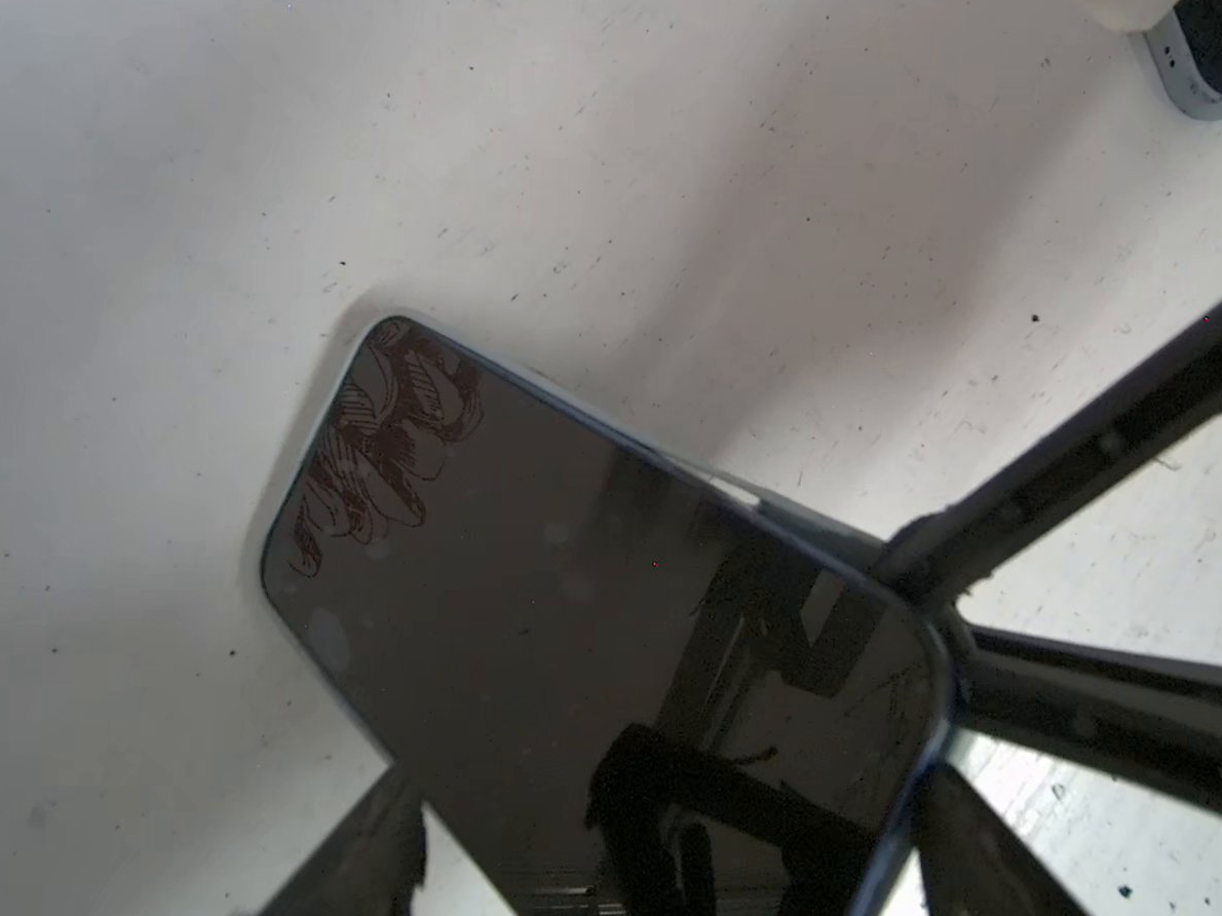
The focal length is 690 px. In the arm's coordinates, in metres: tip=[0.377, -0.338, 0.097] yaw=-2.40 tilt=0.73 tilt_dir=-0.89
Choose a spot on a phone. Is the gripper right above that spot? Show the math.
Phone: pixel (649, 695)
Going straight down, the gripper lands at: (652, 781)
Offset right in the picture ≈ 0.000 m
Offset up in the picture ≈ 0.011 m
Picture right, in the arm's axes = (cos(yaw), sin(yaw)) = (cos(-2.40), sin(-2.40)) = (-0.737, -0.675)
Picture up, in the arm's axes = (-sin(yaw), cos(yaw)) = (0.675, -0.737)
Move = offset right × picture right + offset up × picture up = 0.000 × (-0.737, -0.675) + 0.011 × (0.675, -0.737) = (0.007, -0.008) m
New position = tip + move = (0.377, -0.338) + (0.007, -0.008) = (0.384, -0.346) m
Length of the move = √(0.007² + (-0.008)²) = 0.011 m
Lined up (within 0.02 m)? 0.011 < 0.02, so yes
